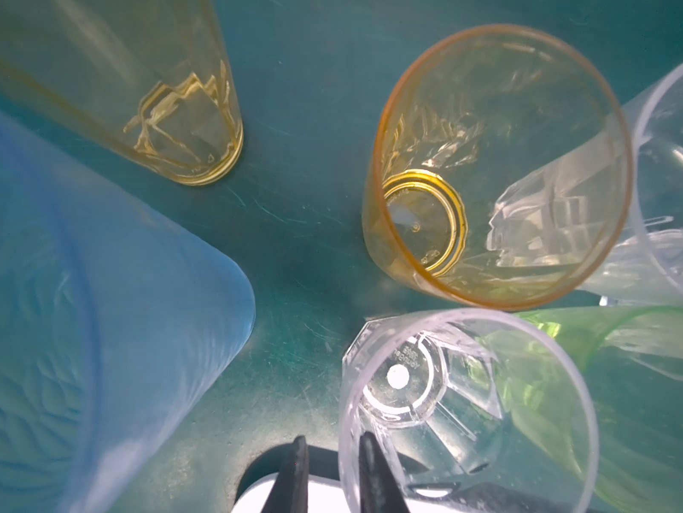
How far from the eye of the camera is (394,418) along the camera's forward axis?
0.172 metres

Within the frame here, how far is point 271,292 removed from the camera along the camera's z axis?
17.4cm

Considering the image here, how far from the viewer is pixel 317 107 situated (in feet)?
0.613

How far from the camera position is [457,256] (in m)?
0.182

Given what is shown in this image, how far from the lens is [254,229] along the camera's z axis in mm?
177

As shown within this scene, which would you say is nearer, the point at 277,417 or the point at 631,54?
the point at 277,417

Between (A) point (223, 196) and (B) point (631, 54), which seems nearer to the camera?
(A) point (223, 196)

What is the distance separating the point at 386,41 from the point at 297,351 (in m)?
0.191

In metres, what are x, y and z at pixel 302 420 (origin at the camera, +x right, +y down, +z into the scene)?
(-0.024, 0.094, 0.168)

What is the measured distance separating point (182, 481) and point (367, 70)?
26.1 centimetres

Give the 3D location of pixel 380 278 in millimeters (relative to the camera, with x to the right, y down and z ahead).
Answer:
(24, 14, 181)

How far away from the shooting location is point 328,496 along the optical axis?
0.162m

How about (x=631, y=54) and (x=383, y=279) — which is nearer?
(x=383, y=279)

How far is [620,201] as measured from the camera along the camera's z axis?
9.1cm

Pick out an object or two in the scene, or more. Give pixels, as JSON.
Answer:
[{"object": "short clear glass", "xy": [459, 413]}]

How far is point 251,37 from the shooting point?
0.187 m

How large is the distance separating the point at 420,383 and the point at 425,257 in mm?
74

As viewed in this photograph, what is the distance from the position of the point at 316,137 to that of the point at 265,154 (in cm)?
3.3
